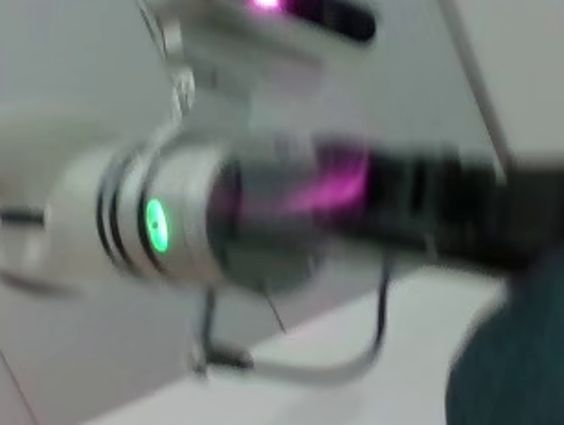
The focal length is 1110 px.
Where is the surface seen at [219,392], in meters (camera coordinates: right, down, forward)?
(-0.039, 0.111, 0.698)

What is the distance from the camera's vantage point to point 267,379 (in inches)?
27.19

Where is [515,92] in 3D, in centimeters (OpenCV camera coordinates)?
(25.4, -13.0, 120.3)

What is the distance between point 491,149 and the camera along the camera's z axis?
54.65 inches

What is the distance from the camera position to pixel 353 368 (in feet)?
2.140

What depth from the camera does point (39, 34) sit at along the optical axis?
1.297 m

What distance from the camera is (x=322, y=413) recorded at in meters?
0.625

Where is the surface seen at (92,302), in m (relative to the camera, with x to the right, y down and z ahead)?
(-0.241, 0.114, 1.430)

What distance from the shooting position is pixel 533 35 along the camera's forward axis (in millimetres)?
1086

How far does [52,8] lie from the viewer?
128.7 centimetres

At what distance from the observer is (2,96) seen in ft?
4.333

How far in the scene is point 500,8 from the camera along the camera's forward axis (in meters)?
1.130
